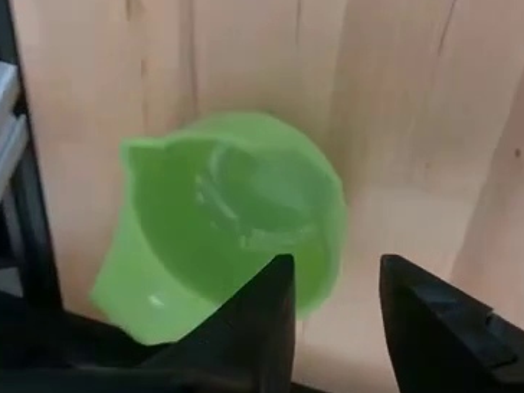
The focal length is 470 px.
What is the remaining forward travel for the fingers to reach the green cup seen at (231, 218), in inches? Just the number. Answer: 1.4
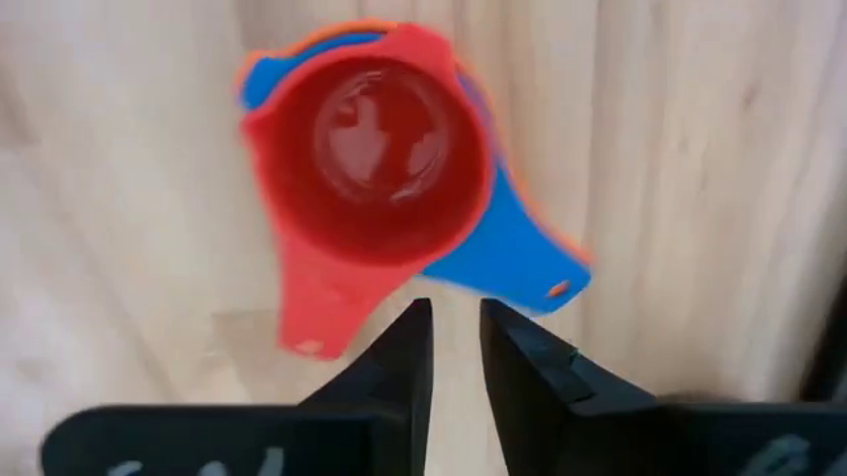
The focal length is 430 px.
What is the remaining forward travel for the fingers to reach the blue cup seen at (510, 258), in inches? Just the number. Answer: 2.2
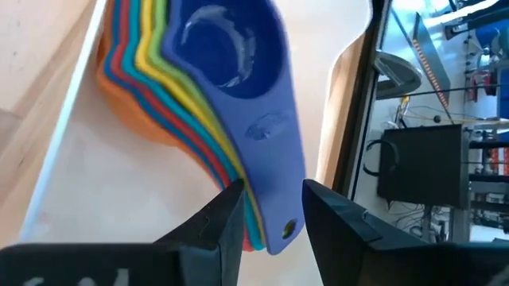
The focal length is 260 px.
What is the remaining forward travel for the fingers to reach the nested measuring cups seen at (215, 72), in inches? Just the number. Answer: 0.6
